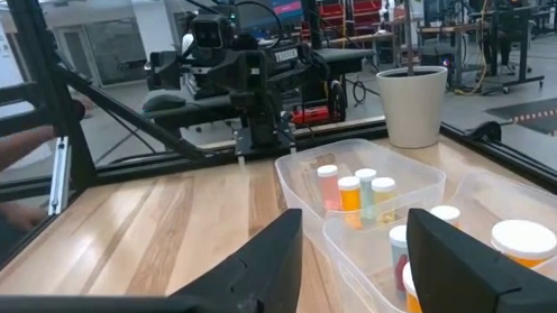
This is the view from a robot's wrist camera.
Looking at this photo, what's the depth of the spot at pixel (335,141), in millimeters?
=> 772 mm
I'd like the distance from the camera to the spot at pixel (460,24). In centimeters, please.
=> 414 cm
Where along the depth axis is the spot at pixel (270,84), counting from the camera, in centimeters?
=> 73 cm
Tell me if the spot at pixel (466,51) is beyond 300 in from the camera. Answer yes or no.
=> No
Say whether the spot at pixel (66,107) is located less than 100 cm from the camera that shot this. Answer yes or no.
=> Yes
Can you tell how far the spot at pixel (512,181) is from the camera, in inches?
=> 20 in
